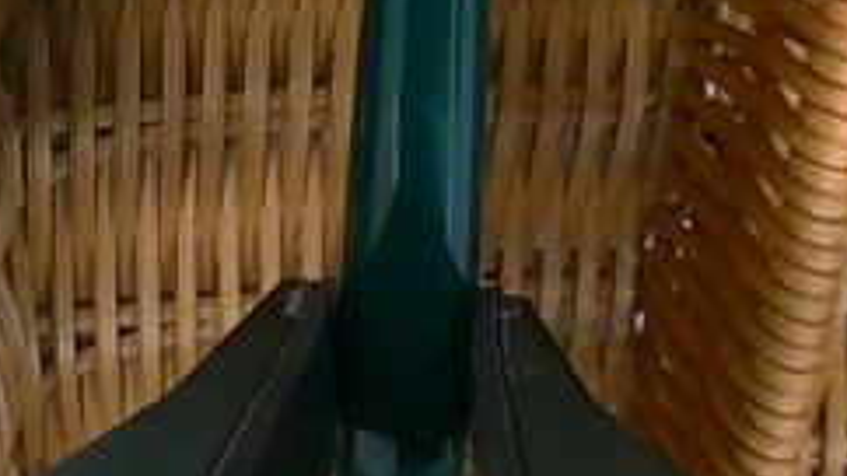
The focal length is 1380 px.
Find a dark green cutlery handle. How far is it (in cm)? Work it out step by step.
Position in the image: (421, 106)
Endpoints: (356, 154), (482, 162)
Size in pixels = √((482 − 356)² + (162 − 154)²) = 126 px
Physical size ≈ 1.3 cm
Distance from the camera = focal length × physical size / size in pixels = 1380 × 1.3 / 126 = 14.2 cm
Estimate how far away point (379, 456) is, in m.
0.143
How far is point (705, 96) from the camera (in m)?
0.179
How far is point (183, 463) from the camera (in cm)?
9.3
